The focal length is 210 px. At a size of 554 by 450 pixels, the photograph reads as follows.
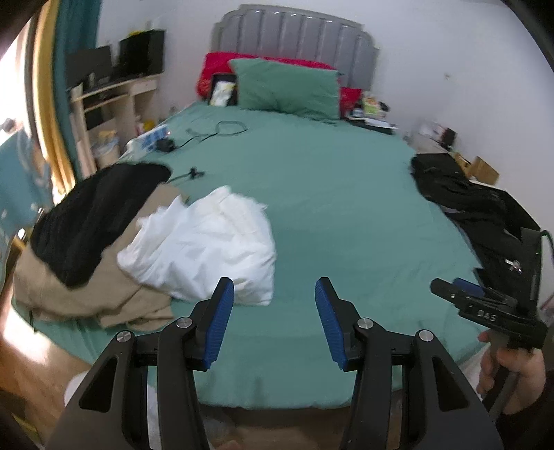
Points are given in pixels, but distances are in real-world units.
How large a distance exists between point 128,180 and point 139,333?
279 millimetres

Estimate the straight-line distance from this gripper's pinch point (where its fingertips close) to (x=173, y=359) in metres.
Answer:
0.084

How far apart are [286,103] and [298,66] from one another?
0.276m

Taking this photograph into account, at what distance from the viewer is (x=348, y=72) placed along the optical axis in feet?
4.861

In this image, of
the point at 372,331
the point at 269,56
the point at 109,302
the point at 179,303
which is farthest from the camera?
the point at 269,56

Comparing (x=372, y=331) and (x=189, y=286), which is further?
(x=189, y=286)

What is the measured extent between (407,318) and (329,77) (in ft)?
4.257

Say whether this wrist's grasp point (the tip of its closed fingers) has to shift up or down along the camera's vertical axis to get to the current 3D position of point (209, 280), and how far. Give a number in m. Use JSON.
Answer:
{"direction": "down", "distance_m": 0.043}

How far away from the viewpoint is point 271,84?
1083 mm

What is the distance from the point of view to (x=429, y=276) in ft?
1.224

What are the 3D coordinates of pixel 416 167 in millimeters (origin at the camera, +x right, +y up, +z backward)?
(610, 251, -751)

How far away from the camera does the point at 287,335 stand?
0.272 meters

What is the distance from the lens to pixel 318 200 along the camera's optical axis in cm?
52.0

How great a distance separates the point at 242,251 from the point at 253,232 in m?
0.035

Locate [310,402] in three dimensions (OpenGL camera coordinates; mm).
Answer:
(46, -226, -201)

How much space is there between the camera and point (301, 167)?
25.30 inches

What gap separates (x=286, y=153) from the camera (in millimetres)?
710

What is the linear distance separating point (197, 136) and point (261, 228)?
2.098ft

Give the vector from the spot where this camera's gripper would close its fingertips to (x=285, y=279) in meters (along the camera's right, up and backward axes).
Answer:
(0.018, -0.053, -0.213)

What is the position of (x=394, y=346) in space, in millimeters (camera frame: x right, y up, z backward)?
(47, -47, -64)

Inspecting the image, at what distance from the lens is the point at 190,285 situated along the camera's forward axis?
0.280 meters

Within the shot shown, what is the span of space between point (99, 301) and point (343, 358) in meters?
0.295

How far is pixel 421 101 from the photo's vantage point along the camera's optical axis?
1.620 meters

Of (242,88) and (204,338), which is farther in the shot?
(242,88)

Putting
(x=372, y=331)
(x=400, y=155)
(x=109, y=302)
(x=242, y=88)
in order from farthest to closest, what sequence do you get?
(x=242, y=88) > (x=400, y=155) > (x=109, y=302) > (x=372, y=331)

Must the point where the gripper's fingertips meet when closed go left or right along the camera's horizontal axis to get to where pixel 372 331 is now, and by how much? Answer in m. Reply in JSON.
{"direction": "right", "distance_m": 0.037}

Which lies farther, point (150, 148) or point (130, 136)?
point (130, 136)
